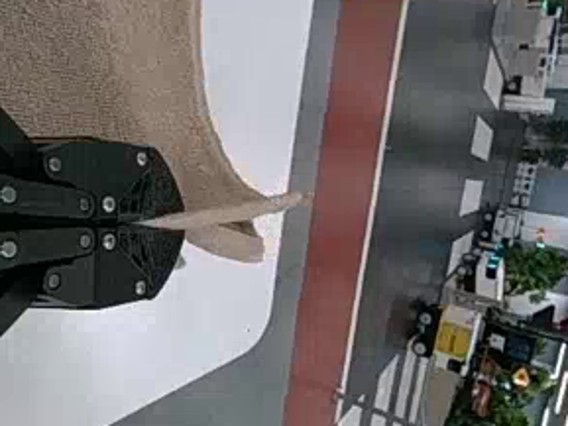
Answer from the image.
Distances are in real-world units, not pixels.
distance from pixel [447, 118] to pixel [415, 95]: 4.0 feet
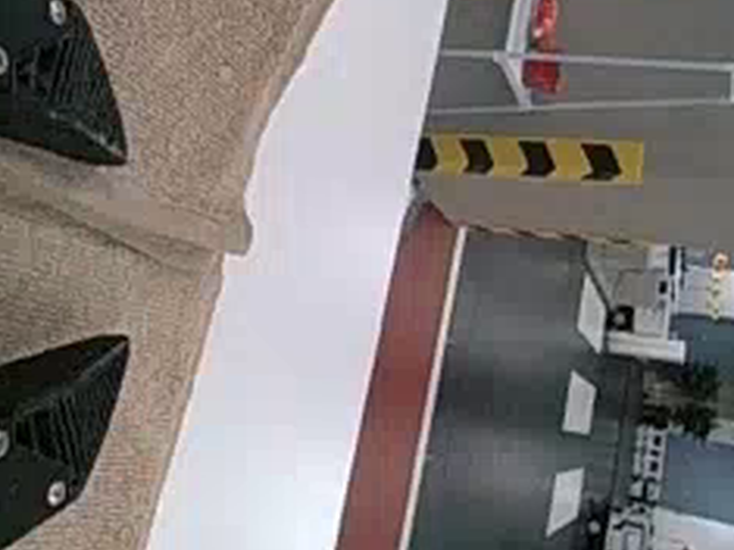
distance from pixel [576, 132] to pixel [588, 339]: 18.0 feet
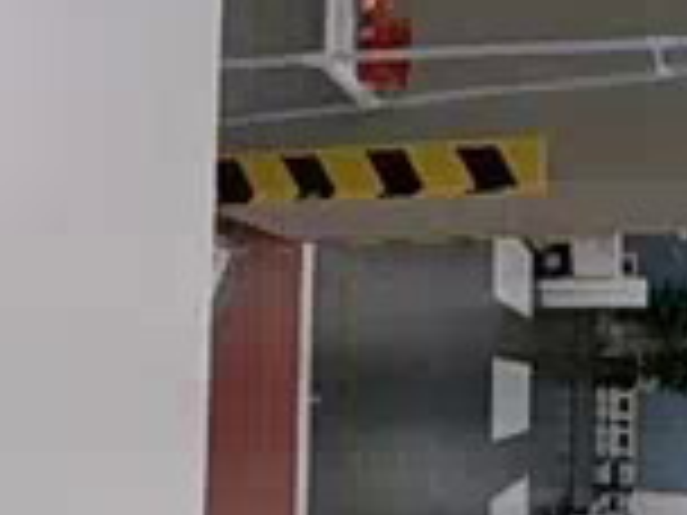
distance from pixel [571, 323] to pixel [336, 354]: 27.0 feet
